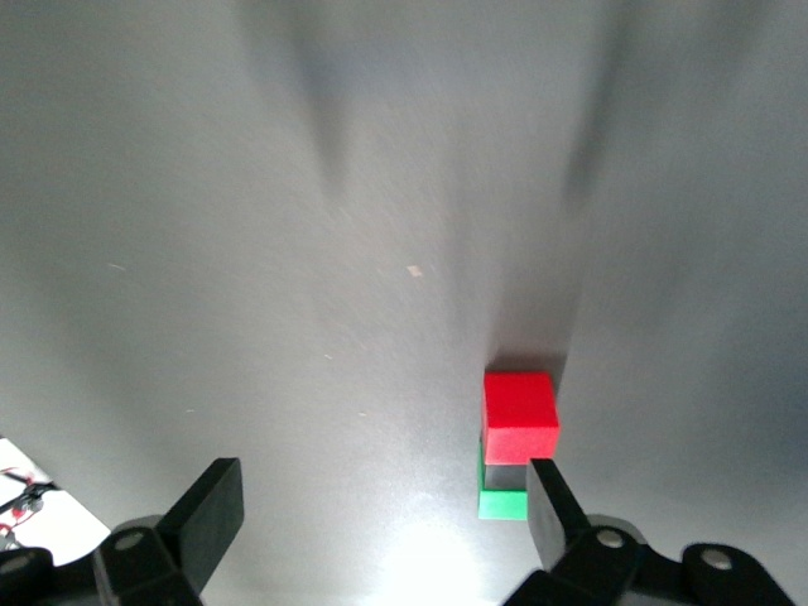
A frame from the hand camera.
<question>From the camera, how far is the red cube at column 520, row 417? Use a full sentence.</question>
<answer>The red cube at column 520, row 417 has a depth from the camera of 23.5 cm.</answer>
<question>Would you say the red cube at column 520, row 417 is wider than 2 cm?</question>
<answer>Yes.</answer>
